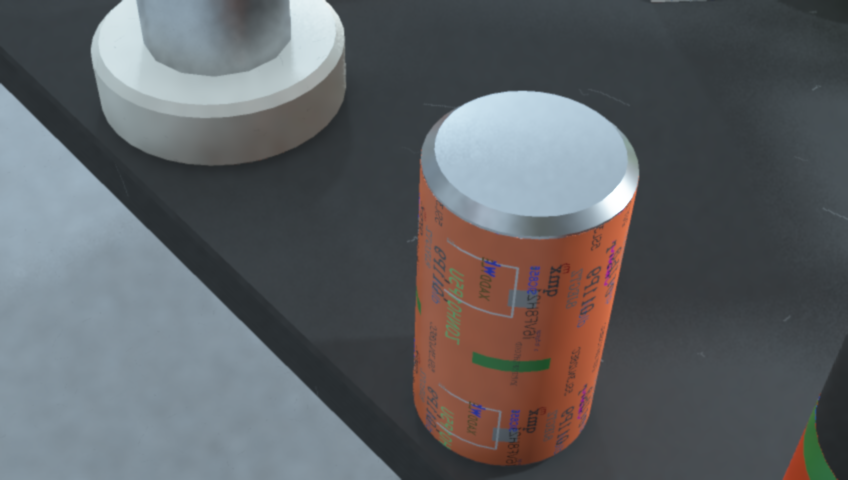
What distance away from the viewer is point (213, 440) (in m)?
1.222

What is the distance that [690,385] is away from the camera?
44.0 centimetres

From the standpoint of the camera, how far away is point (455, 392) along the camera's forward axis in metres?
0.387

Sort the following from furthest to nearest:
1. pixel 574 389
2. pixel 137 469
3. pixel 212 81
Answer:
pixel 137 469 > pixel 212 81 > pixel 574 389

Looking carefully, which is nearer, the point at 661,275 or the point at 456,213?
the point at 456,213

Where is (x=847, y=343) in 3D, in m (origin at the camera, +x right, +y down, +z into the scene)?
(0.100, 0.024, 0.273)

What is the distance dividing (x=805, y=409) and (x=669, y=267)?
0.273ft

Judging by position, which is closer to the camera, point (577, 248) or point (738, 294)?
point (577, 248)

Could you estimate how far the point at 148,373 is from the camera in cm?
128.3

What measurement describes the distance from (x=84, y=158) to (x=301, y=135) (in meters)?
0.112

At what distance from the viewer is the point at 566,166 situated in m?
0.343

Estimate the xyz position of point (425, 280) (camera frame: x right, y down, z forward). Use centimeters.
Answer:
(0.0, 1.3, 36.9)

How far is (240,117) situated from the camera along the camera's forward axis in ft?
1.642

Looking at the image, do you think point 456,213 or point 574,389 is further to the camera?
point 574,389

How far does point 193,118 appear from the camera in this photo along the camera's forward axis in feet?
1.635

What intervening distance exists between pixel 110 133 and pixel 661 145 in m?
0.257

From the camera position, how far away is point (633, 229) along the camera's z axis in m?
0.500

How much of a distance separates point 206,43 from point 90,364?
867 mm

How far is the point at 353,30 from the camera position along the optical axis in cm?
60.1

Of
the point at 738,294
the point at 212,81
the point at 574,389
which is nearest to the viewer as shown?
the point at 574,389

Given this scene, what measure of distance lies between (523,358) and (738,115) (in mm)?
248

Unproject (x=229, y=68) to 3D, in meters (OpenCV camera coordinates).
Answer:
(-0.086, -0.076, 0.511)

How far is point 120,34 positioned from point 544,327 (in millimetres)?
279
